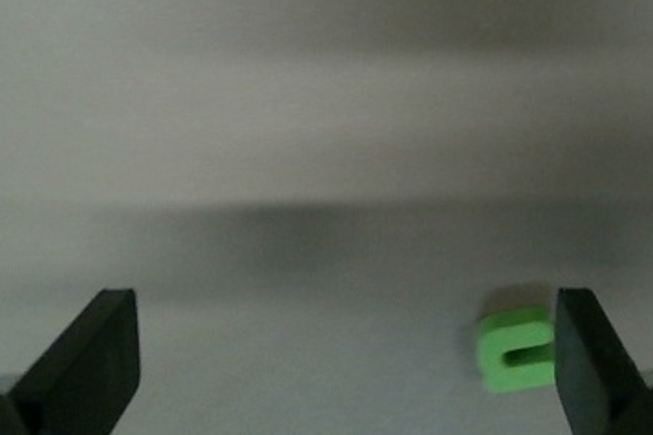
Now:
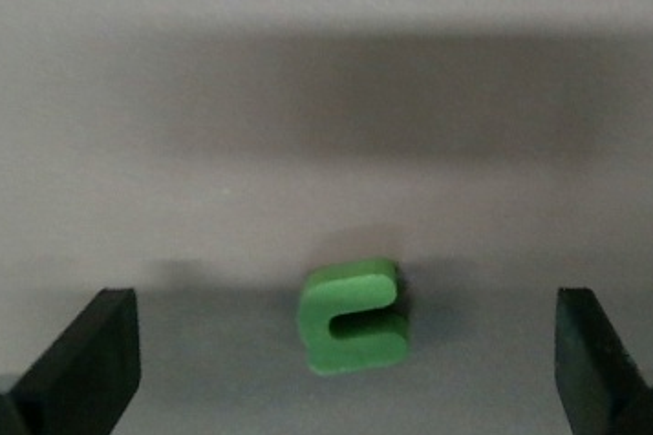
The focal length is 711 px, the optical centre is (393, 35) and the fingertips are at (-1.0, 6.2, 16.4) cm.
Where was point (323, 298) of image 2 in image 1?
[498, 339]
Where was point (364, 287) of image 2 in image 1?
[529, 331]
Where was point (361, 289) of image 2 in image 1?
[526, 332]
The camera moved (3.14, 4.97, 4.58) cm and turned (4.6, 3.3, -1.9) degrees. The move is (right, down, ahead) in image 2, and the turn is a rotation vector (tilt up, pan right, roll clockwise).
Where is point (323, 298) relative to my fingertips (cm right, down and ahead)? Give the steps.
Same point in image 1: (498, 339)
Lens distortion: small
Corrected for the turn = (498, 339) rotated by (-4.6, -3.3, 1.9) degrees = (448, 410)
Disparity in x = 448 - 323 = 125 px
Pixels from centre = 448 - 393 = 55 px
Depth = (focal length * move right - pixels from centre * move ahead) / disparity = (711 * 3.14 - 55 * 4.58) / 125 = (2232.54 - 251.9) / 125 = 1980.64 / 125 = 15.8 cm
Right of the camera = (x - centre x) * depth / focal length = (323 - 393) * 15.8 / 711 = -1.6 cm
Down from the camera = (y - centre y) * depth / focal length = (298 - 35) * 15.8 / 711 = 5.8 cm
From the fingertips = (right, down, depth) - fingertips = (-1.6, 5.8, 15.8) - (-1.0, 6.2, 16.4) = (-0.6, -0.4, -0.6) cm
Between the fingers? yes
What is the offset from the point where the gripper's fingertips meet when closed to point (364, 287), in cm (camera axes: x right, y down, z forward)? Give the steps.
Same point in image 1: (529, 331)
Lens distortion: small
Corrected for the turn = (529, 331) rotated by (-4.6, -3.3, 1.9) degrees = (480, 401)
Disparity in x = 480 - 364 = 116 px
Pixels from centre = 480 - 393 = 87 px
Depth = (focal length * move right - pixels from centre * move ahead) / disparity = (711 * 3.14 - 87 * 4.58) / 116 = (2232.54 - 398.46) / 116 = 1834.08 / 116 = 15.8 cm
Right of the camera = (x - centre x) * depth / focal length = (364 - 393) * 15.8 / 711 = -0.6 cm
Down from the camera = (y - centre y) * depth / focal length = (287 - 35) * 15.8 / 711 = 5.6 cm
From the fingertips = (right, down, depth) - fingertips = (-0.6, 5.6, 15.8) - (-1.0, 6.2, 16.4) = (0.4, -0.6, -0.6) cm
Between the fingers? yes
